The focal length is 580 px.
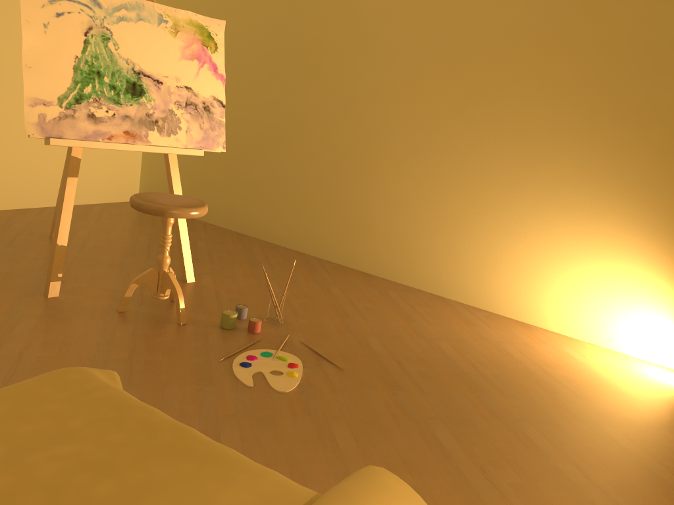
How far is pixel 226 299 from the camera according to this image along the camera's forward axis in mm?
3130

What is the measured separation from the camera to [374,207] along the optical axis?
13.2 feet

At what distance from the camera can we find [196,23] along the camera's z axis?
123 inches

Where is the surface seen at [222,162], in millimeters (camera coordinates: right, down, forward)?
(-912, -718, 4634)

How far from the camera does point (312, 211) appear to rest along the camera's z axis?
4.27m

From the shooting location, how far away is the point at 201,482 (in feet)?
3.33

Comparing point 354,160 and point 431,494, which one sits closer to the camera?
point 431,494

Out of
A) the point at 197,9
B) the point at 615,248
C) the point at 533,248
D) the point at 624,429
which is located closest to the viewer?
the point at 624,429

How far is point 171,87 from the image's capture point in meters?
3.04

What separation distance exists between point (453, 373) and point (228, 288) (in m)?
1.35

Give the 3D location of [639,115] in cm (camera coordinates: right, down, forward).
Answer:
(164, -74, 316)

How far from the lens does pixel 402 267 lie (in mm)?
3978

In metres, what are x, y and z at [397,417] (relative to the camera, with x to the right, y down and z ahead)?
(0.23, 0.62, 2.21)

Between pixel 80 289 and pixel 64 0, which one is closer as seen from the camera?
pixel 64 0

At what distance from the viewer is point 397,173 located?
391cm

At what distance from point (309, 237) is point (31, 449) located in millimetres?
3343

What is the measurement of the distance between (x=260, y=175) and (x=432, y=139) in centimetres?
140

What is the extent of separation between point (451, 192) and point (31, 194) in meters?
3.01

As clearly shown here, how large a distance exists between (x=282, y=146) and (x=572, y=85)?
2.02 meters

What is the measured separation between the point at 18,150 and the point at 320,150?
83.5 inches

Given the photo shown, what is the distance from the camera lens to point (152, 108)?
2969 mm

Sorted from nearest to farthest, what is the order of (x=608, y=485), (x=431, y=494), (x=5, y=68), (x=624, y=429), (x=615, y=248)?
(x=431, y=494) → (x=608, y=485) → (x=624, y=429) → (x=615, y=248) → (x=5, y=68)

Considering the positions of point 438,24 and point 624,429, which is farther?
point 438,24
